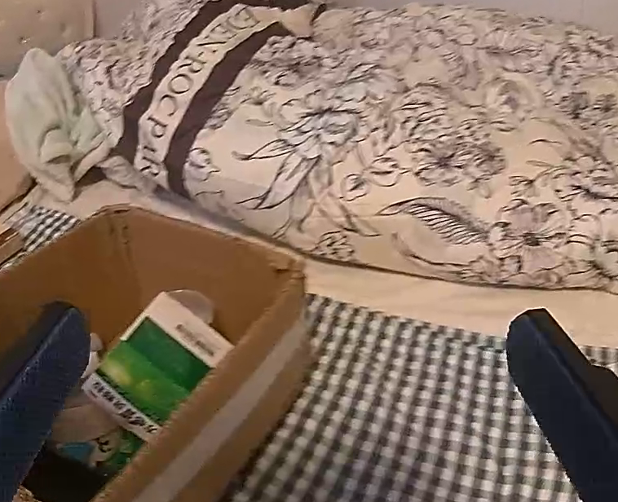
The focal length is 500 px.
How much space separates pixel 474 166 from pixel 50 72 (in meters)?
0.754

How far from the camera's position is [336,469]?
0.414 metres

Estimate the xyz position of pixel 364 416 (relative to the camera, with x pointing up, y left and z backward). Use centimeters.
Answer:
(-15.8, -5.1, -45.9)

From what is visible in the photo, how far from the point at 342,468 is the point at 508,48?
0.660 m

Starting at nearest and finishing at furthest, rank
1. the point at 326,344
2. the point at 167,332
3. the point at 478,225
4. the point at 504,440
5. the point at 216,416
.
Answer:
1. the point at 216,416
2. the point at 167,332
3. the point at 504,440
4. the point at 326,344
5. the point at 478,225

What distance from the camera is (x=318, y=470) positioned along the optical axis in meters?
0.413

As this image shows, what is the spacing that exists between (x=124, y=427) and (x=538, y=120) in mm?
644

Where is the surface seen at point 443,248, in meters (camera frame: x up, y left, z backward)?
(0.000, -0.160, -0.591)

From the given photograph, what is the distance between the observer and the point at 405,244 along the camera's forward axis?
0.603 m

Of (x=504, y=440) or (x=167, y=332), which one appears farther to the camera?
(x=504, y=440)

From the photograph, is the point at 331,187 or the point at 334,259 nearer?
the point at 331,187

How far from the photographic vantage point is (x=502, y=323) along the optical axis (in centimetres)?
55.8

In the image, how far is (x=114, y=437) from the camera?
1.260 feet

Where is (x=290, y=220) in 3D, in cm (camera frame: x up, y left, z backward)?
(3.9, 2.3, -63.8)

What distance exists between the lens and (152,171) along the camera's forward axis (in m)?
0.693

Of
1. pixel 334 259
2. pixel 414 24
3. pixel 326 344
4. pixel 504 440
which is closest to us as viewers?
pixel 504 440

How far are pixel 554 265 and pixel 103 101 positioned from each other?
682mm

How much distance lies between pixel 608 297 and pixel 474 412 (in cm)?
26.8

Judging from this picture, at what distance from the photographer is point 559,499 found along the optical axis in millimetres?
363

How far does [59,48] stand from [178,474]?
170.2 centimetres

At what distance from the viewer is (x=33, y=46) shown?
55.79 inches

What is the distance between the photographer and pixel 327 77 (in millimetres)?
674

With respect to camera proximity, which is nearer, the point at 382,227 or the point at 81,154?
the point at 382,227
